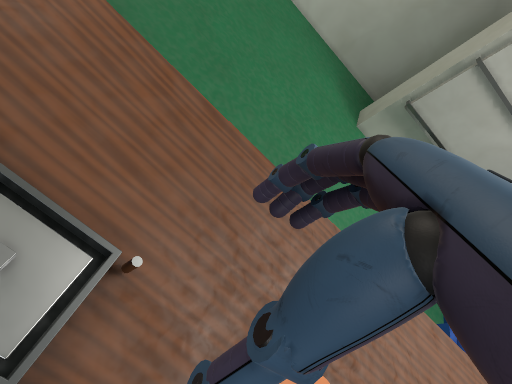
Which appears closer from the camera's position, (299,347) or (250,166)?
(299,347)

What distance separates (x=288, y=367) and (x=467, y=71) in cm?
296.8

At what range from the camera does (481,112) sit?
2.55 metres

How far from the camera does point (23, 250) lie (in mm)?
305

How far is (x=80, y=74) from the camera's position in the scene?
0.43 m

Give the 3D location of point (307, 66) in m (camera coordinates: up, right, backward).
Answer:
(1.151, 0.472, -2.887)

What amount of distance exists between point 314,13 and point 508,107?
198.1 cm

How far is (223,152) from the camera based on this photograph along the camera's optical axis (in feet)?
1.80

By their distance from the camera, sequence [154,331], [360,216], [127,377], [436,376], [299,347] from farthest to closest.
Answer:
[360,216]
[436,376]
[154,331]
[127,377]
[299,347]

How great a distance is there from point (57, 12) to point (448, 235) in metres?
0.56

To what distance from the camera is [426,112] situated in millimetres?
2701

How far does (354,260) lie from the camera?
0.08 metres

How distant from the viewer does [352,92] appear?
3.33 m

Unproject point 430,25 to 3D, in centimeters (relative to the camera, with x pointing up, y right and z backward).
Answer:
(158.2, 165.8, -299.0)

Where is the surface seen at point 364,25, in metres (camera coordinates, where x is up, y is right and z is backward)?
(1.681, 1.096, -3.177)

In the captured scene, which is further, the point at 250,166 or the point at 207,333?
the point at 250,166

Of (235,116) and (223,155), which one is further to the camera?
(235,116)

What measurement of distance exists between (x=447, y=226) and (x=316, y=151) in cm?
10.2

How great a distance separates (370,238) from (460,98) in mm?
3039

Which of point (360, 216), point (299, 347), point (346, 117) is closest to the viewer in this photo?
point (299, 347)

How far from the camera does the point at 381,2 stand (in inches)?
118.22

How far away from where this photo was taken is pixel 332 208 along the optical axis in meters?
0.21

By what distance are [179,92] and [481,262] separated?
1.769 ft
